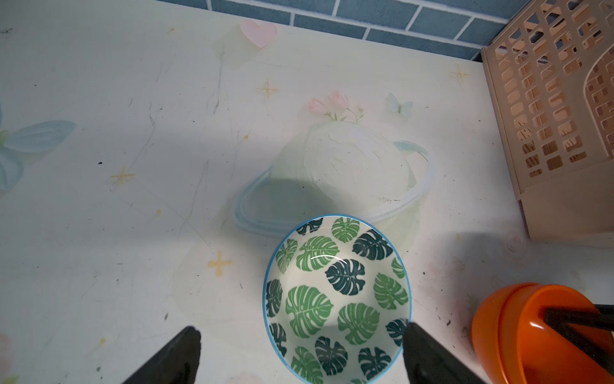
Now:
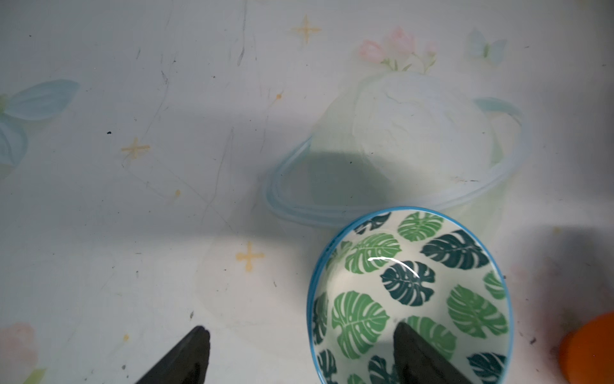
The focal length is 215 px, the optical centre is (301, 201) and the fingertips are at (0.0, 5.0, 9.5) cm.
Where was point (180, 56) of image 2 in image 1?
[165, 105]
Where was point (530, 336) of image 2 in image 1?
[446, 319]
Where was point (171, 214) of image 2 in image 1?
[151, 229]
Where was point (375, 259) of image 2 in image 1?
[319, 258]
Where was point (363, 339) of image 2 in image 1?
[312, 324]
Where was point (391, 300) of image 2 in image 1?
[334, 291]
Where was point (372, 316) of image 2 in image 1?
[319, 305]
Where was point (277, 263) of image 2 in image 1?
[243, 268]
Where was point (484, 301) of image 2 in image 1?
[393, 281]
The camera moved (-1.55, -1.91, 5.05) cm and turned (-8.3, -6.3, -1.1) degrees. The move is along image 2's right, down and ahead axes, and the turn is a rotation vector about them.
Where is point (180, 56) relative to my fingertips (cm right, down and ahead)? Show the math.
Match in image 1: (165, 105)
Lens distortion: small, but non-square pixels can throw off triangulation
Estimated depth ~ 20.3 cm
Right of the camera ~ -11.4 cm
Down from the camera ~ -12.9 cm
Offset = (right, down, depth) - fingertips = (-11.4, -12.9, 20.3) - (0.0, 5.0, 9.5) = (-11.4, -17.9, 10.8) cm
Between the fingers? no
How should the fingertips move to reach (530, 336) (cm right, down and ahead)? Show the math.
Match in image 1: (446, 319)
Lens distortion: small
Corrected for the turn = (446, 319) rotated by (8.3, 6.3, 1.1) degrees = (469, 292)
Shift in x = 469 - 530 = -61 px
Pixels from centre = 469 - 301 = 168 px
Depth = (focal length * move right - pixels from centre * move ahead) / shift = (215 * (-1.55) - 168 * 5.05) / (-61) = (-333.25 - 848.4) / (-61) = -1181.65 / (-61) = 19.4 cm
Right of the camera ~ 20.8 cm
Down from the camera ~ 11.4 cm
Offset = (right, down, depth) - fingertips = (20.8, 11.4, 19.4) - (0.0, 5.0, 9.5) = (20.8, 6.4, 9.9) cm
Between the fingers? no
